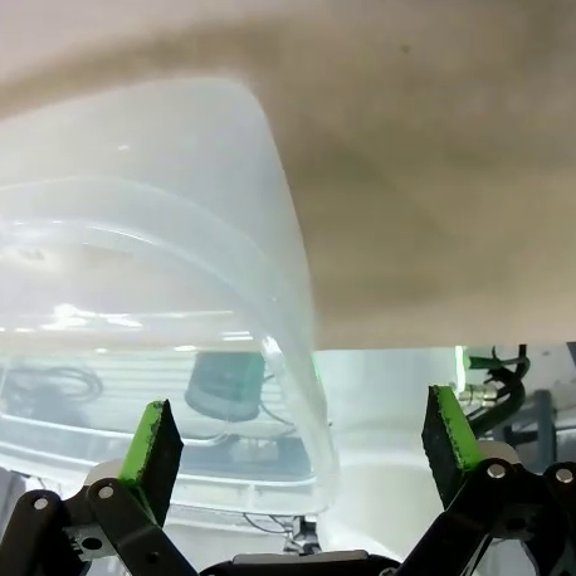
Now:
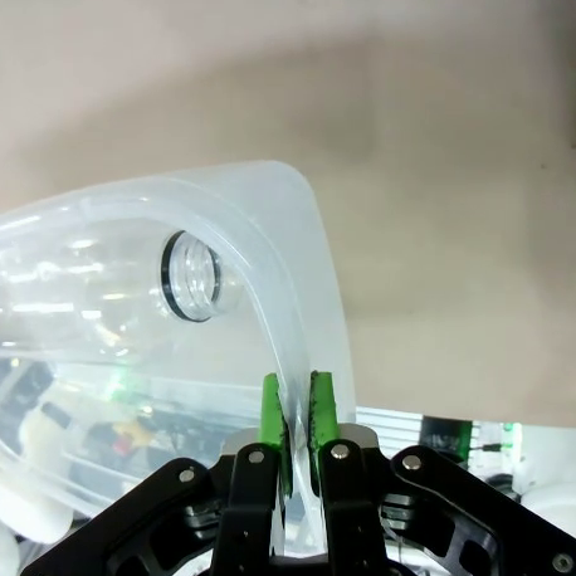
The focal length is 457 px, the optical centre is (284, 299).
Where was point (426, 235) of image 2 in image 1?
out of view
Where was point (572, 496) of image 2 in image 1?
[382, 449]
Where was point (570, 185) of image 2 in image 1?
out of view
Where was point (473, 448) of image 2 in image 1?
[270, 376]
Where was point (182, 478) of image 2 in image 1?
on the gripper
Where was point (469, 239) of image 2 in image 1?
out of view
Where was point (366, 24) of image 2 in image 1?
out of view
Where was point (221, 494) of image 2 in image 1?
on the gripper
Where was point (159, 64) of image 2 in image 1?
out of view
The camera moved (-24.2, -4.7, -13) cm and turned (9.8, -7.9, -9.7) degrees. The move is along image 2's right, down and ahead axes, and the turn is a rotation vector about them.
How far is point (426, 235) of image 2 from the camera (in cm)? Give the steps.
In image 1: out of view, so can't triangulate
Depth by eye ≈ 31.9 cm
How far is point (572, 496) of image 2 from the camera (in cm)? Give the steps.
In image 1: (382, 449)
Lens distortion: too large to triangulate
Depth by eye ≈ 41.9 cm
